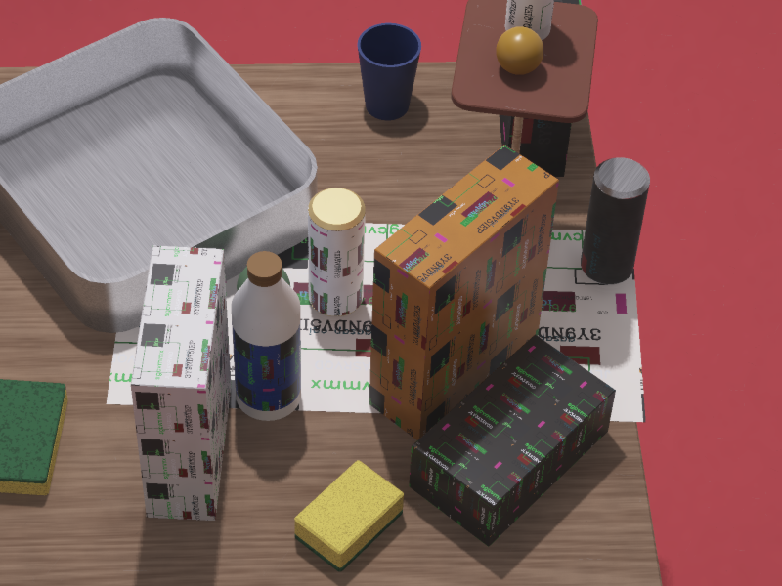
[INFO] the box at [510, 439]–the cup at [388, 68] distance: 0.46 m.
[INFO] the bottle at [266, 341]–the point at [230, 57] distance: 1.74 m.
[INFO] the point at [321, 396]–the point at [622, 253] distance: 0.32 m.
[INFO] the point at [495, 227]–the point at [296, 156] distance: 0.35 m.
